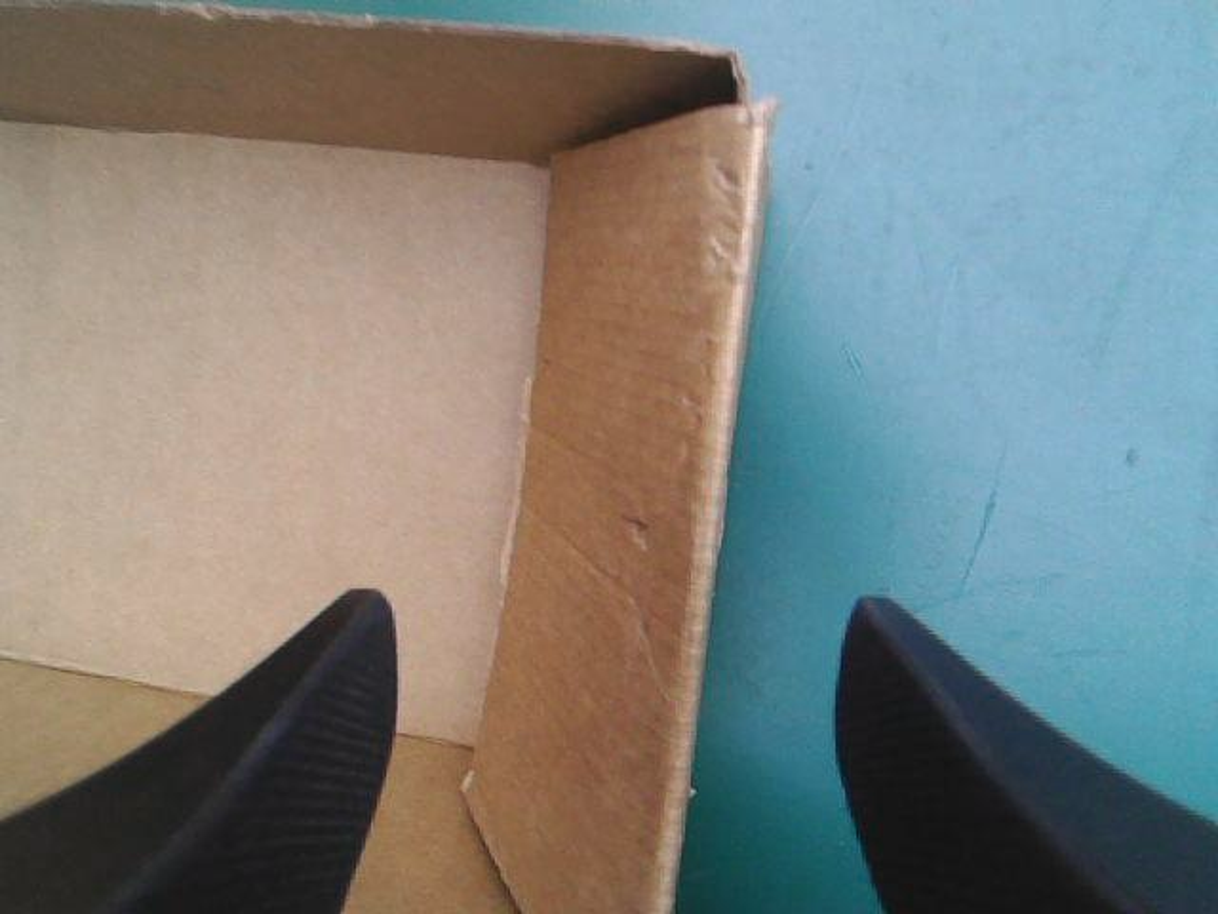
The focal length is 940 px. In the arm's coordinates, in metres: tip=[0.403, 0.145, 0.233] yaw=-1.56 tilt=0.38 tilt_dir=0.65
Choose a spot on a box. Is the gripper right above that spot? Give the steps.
Box: at (373, 299)
Where the gripper would land: (731, 499)
Gap right in the picture ~ -0.108 m
Gap up in the picture ~ 0.054 m
Picture right, in the arm's axes = (cos(yaw), sin(yaw)) = (cos(-1.56), sin(-1.56)) = (0.011, -1.000)
Picture up, in the arm's axes = (-sin(yaw), cos(yaw)) = (1.000, 0.011)
Move = gap right * picture right + gap up * picture up = -0.108 * (0.011, -1.000) + 0.054 * (1.000, 0.011) = (0.053, 0.109) m
New position = tip + move = (0.403, 0.145) + (0.053, 0.109) = (0.456, 0.254) m
Length of the move = sqrt(0.053**2 + 0.109**2) = 0.121 m
Lined up (within 0.02 m)? 0.121 >= 0.02, so no
